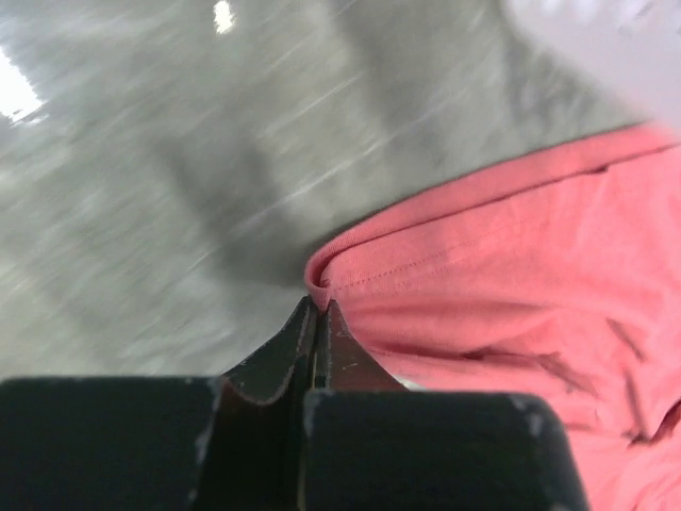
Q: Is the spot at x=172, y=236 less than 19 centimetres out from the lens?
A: yes
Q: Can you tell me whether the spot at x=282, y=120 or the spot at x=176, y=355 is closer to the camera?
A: the spot at x=282, y=120
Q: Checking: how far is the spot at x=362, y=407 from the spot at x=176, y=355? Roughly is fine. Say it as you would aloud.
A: fourteen centimetres
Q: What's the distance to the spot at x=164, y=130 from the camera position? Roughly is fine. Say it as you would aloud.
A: eleven centimetres
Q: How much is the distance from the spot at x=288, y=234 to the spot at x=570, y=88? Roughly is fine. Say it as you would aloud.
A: twelve centimetres
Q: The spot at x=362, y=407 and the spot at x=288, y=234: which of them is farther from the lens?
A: the spot at x=288, y=234
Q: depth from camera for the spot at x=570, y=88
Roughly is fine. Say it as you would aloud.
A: sixteen centimetres
